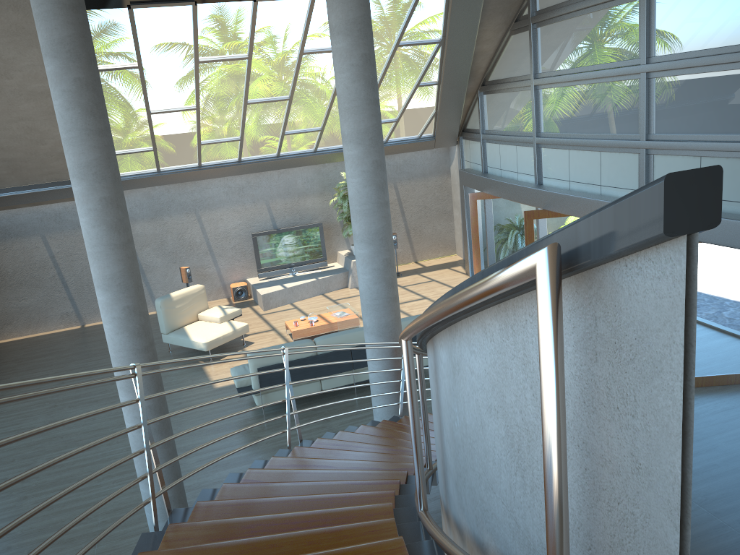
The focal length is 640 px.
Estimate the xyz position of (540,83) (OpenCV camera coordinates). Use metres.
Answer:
(2.58, -2.93, 9.67)

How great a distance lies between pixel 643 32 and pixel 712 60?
1.06 m

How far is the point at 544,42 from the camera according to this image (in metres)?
9.51

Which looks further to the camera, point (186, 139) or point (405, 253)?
point (405, 253)

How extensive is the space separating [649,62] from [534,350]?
23.9 feet

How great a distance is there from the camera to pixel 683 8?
6921 mm

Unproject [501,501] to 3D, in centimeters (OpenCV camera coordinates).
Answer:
(35, 60, 171)

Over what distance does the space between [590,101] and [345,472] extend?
22.4 feet

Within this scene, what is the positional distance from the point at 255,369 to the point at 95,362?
176 inches

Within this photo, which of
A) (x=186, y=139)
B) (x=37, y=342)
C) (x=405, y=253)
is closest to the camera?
(x=186, y=139)

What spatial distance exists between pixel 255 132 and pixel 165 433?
7082 mm

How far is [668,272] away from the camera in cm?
95

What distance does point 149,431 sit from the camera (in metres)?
2.93

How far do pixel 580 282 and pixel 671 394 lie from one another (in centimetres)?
26

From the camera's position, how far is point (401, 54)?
10289mm

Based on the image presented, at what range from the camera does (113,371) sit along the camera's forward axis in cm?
260

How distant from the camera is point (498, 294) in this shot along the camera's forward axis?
1270 mm

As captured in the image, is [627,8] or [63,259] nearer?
[627,8]

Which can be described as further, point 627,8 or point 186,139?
point 186,139

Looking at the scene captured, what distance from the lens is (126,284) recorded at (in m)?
5.35

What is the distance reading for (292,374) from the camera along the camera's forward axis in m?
8.24

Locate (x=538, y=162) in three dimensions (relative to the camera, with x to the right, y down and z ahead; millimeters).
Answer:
(2687, -1835, 10205)

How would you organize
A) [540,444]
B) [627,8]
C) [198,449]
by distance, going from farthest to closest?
1. [627,8]
2. [198,449]
3. [540,444]
